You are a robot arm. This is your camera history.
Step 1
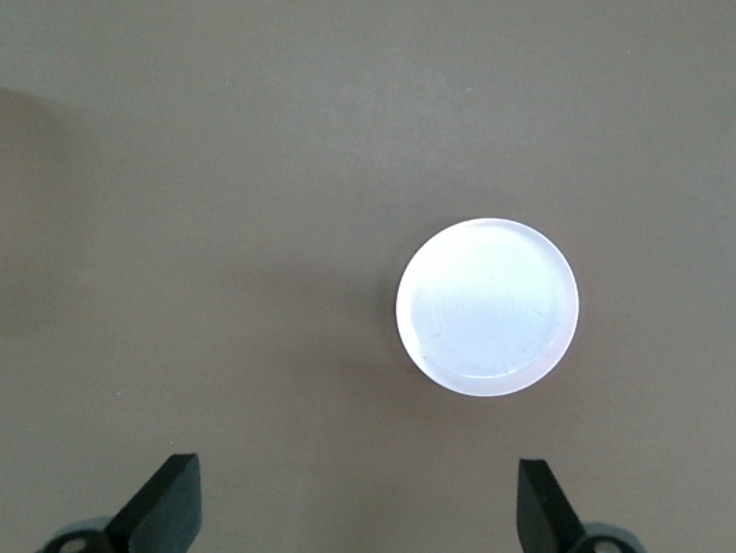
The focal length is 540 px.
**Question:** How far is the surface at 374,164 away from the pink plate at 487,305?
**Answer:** Estimated: 0.188 metres.

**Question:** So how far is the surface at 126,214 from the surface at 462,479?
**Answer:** I'd say 0.463 metres.

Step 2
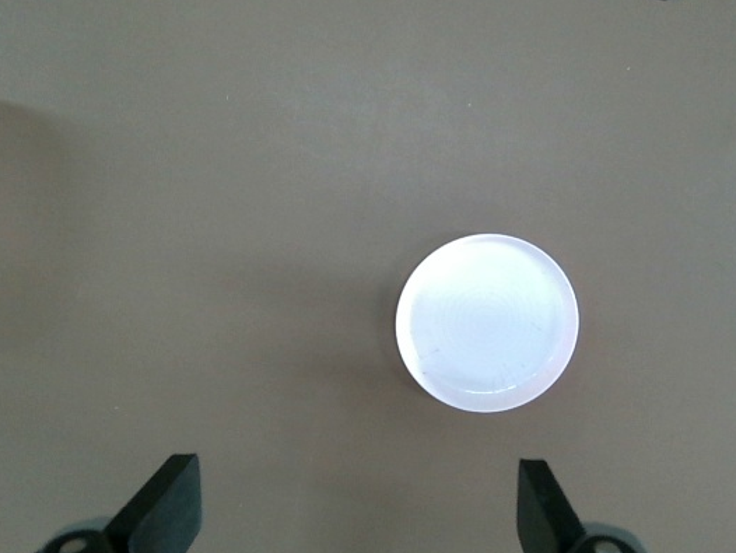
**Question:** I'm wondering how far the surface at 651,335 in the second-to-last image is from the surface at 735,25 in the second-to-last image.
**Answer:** Roughly 0.323 metres.

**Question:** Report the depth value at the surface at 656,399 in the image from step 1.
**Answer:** I'd estimate 0.573 metres.

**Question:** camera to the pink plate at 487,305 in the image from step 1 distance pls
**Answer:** The pink plate at 487,305 in the image from step 1 sits about 0.560 metres away.

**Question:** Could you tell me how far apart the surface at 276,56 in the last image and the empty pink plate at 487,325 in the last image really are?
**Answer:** Around 0.348 metres, point to point.

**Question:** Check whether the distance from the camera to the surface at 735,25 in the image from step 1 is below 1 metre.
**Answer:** Yes

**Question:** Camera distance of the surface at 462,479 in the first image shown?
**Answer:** It's roughly 0.601 metres from the lens.

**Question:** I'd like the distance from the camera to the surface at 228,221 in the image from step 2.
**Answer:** It's about 0.573 metres away.

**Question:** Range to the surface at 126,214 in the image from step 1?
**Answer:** That's 0.583 metres.

